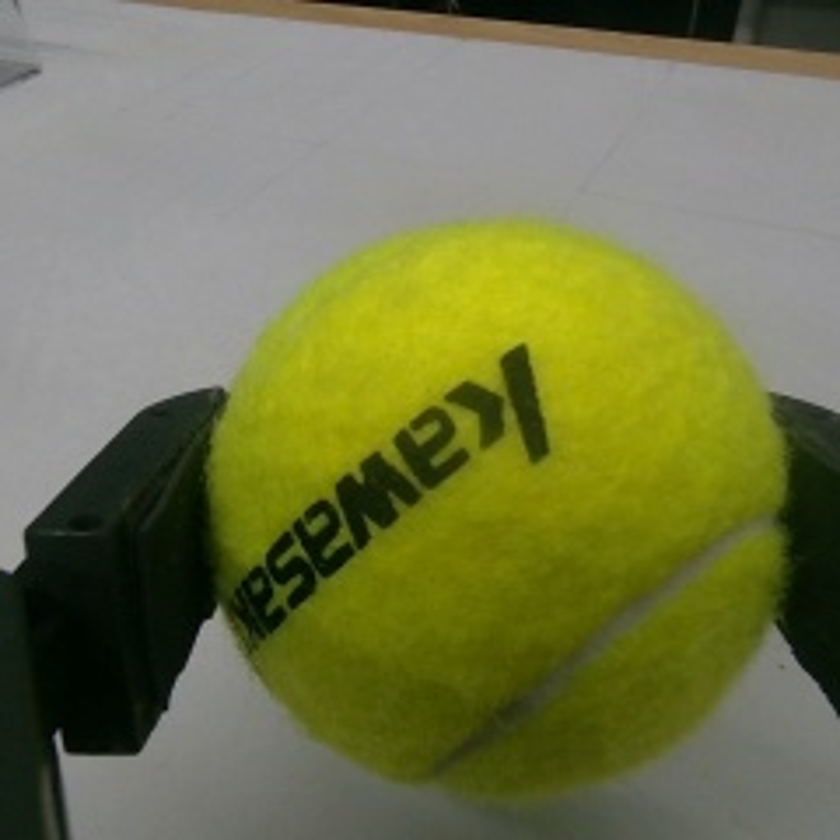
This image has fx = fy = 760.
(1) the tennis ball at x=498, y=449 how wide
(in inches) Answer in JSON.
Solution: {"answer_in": 2.3}
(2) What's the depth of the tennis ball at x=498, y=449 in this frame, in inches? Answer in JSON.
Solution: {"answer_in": 2.7}
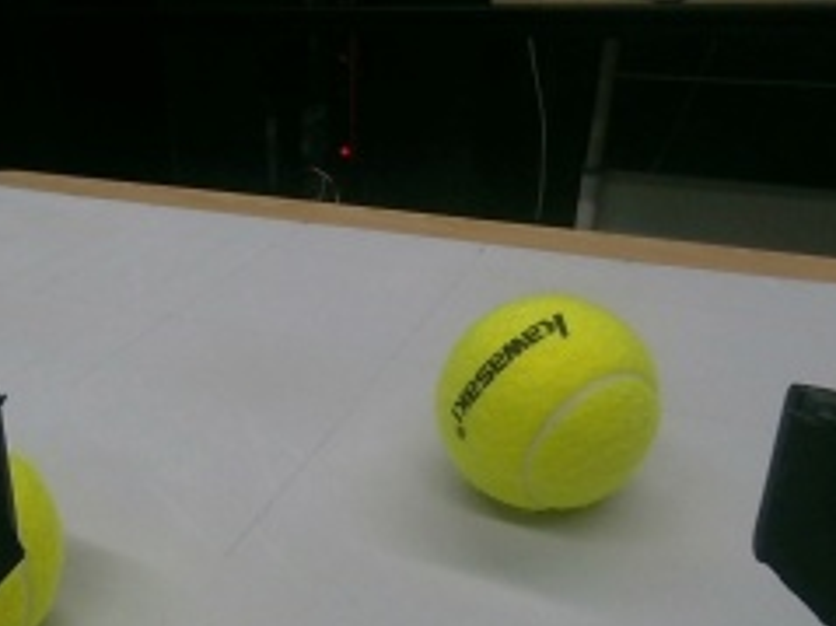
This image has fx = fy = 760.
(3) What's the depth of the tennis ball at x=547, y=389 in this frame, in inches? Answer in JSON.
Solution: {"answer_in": 8.2}
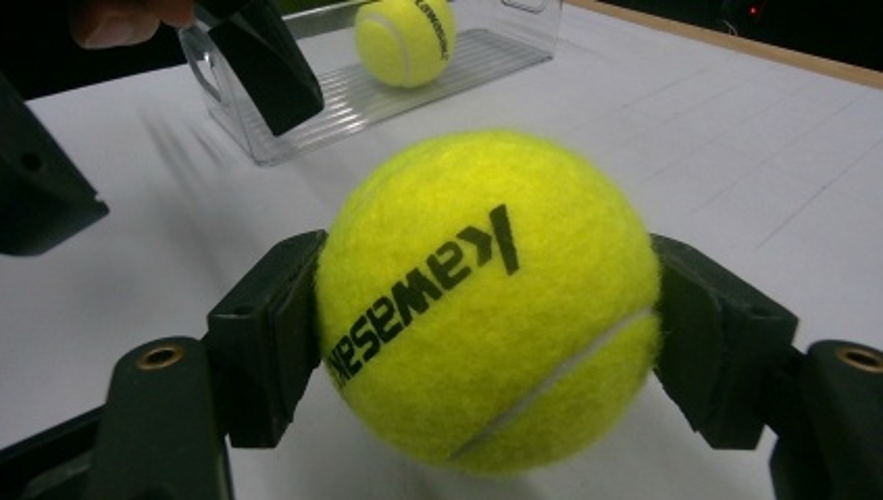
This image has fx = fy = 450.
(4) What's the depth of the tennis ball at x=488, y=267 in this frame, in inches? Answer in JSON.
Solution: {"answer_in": 2.7}
